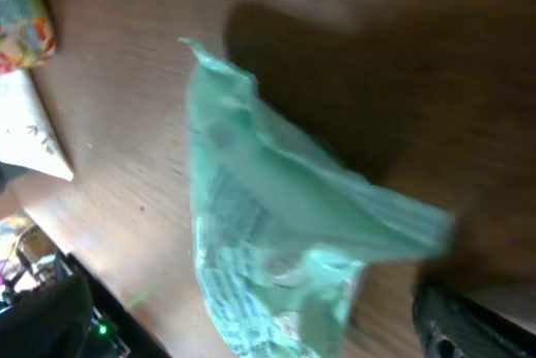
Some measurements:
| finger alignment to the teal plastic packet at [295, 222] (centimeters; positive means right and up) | [1.0, 2.7] |
